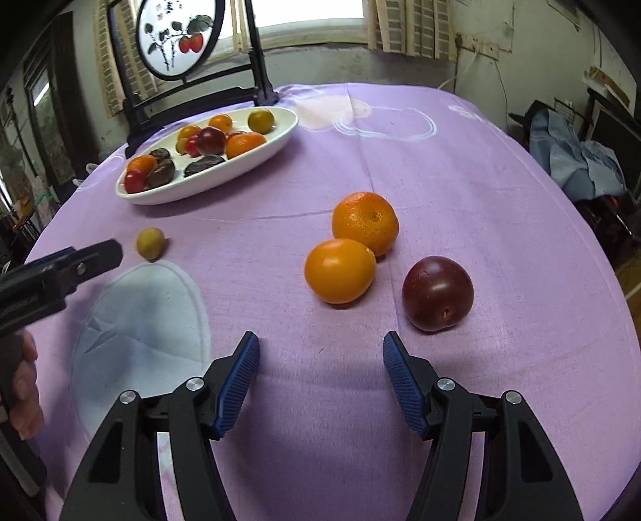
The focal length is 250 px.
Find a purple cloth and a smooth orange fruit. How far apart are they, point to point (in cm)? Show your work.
Purple cloth: at (461, 168), depth: about 21.4 cm
Smooth orange fruit: at (339, 271), depth: about 12.3 cm
Difference across the image: about 17.6 cm
Depth difference = 21.4 - 12.3 = 9.1 cm
Total distance = sqrt(difference across the image^2 + depth difference^2) = sqrt(17.6^2 + 9.1^2) = 19.8 cm
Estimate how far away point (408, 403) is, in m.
0.079
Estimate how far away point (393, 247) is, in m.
0.163
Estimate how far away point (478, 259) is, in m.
0.148
